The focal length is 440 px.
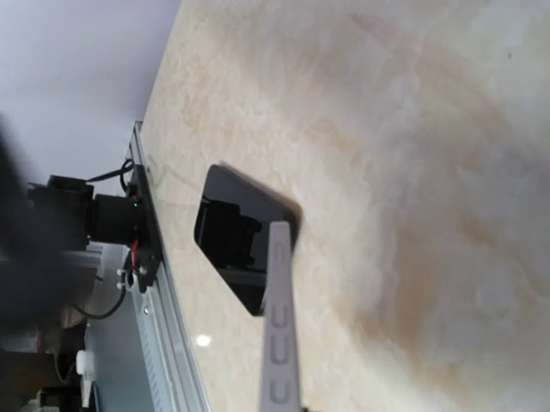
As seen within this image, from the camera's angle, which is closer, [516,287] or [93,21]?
[516,287]

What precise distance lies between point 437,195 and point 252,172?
16.6cm

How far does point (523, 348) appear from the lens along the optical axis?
0.13 meters

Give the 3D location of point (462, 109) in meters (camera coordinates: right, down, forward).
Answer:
(0.076, -0.038, 0.163)

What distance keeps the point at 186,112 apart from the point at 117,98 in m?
0.26

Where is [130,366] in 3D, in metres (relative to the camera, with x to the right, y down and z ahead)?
(-0.186, 0.213, 0.546)

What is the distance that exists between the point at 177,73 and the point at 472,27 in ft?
1.41

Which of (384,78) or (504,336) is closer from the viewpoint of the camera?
(504,336)

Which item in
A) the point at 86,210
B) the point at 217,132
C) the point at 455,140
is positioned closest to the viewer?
the point at 455,140

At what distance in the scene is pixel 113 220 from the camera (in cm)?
51.8

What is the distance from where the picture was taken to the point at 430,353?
0.534ft

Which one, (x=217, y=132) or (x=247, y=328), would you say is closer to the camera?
(x=247, y=328)

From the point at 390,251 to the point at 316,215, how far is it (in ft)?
0.20

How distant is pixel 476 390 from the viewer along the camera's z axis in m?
0.14

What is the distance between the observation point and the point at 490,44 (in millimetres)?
153

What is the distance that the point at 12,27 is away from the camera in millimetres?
541

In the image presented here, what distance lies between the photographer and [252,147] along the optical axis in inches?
12.57

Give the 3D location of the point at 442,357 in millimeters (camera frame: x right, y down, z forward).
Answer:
(66, 58, 158)

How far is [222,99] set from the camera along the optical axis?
1.258 feet

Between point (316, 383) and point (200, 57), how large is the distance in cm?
36.0

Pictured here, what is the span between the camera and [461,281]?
15.6cm

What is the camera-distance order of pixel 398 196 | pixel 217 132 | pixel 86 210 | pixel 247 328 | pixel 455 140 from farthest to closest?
pixel 86 210, pixel 217 132, pixel 247 328, pixel 398 196, pixel 455 140

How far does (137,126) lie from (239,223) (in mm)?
462
